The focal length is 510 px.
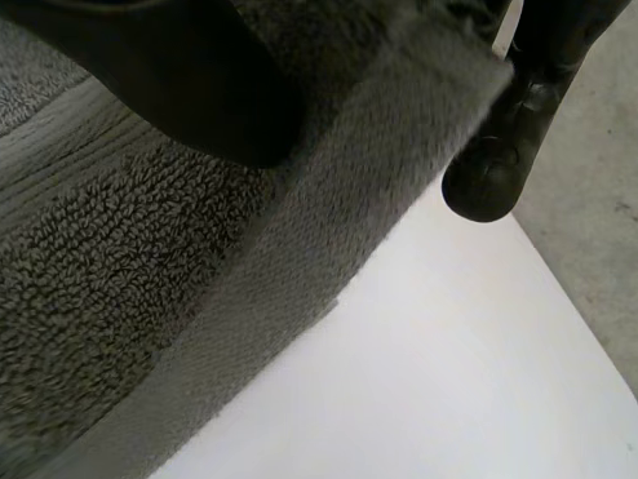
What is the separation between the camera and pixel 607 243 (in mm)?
574

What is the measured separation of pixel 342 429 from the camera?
0.931 ft

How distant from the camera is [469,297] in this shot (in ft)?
1.47

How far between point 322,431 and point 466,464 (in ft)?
0.41

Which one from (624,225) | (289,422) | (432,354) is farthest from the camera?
(624,225)

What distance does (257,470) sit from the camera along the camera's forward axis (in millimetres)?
239

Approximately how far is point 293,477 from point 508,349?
269 mm

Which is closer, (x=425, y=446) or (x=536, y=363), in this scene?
(x=425, y=446)

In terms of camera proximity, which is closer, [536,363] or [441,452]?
[441,452]

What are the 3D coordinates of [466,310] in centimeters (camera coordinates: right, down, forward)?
(12.6, 6.0, 43.5)

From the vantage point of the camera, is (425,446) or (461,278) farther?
(461,278)

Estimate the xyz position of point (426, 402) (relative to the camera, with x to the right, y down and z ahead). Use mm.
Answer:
(72, 108, 342)

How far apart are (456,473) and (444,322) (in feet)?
0.37

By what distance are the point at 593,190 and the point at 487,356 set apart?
267mm

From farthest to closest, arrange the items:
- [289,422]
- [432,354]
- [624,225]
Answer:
[624,225] → [432,354] → [289,422]

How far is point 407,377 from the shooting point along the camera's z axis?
341 millimetres

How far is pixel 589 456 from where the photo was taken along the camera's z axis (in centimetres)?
46.3

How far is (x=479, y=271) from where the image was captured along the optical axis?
486mm

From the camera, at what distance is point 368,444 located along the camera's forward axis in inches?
11.48

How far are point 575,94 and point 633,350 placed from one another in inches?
12.08

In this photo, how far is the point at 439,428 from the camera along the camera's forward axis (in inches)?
13.35

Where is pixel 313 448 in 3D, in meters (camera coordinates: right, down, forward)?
(-0.003, 0.108, 0.265)

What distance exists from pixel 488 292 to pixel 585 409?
159 mm
